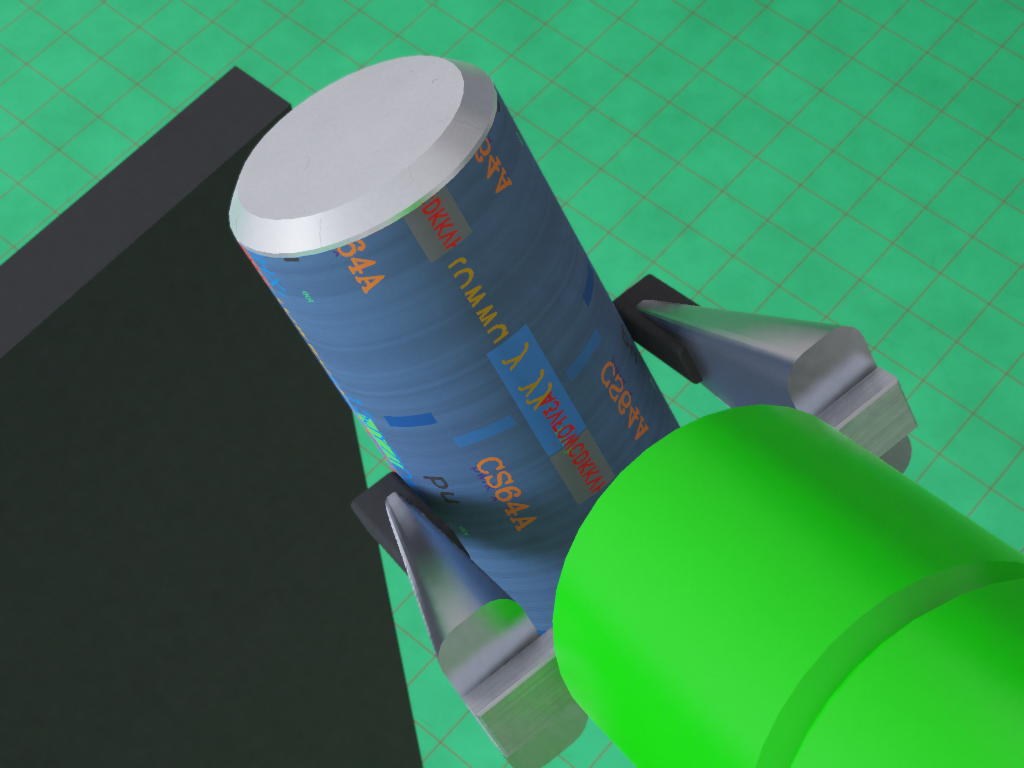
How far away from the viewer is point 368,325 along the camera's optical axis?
12.83 inches

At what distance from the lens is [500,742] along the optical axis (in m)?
0.31

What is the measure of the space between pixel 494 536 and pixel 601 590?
0.08 metres

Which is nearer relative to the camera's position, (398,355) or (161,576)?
(398,355)

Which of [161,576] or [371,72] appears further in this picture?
[161,576]

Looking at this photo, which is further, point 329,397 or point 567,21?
point 567,21

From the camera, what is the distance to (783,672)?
25.0cm

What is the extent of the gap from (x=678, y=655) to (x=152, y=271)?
0.24m

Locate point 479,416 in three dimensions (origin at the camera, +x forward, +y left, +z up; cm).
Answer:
(33.8, 0.6, -0.6)

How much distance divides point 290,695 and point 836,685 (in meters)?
0.49

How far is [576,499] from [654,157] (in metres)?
1.24

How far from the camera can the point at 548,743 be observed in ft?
1.05

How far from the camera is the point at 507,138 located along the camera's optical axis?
327 mm

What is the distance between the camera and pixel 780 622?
255 mm

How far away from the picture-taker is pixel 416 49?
1633 mm

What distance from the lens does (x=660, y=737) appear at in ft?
0.89

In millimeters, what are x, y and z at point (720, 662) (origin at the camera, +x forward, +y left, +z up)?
(259, -29, -38)
